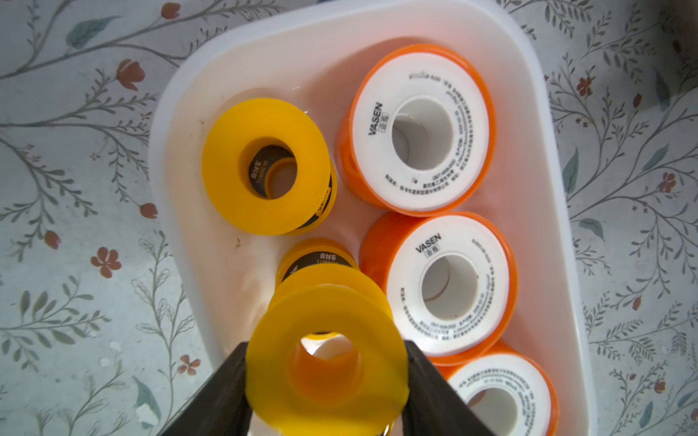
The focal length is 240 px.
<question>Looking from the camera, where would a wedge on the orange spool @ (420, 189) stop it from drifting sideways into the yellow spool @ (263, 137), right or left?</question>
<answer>left</answer>
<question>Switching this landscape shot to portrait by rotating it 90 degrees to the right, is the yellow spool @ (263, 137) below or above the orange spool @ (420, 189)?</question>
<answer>above</answer>
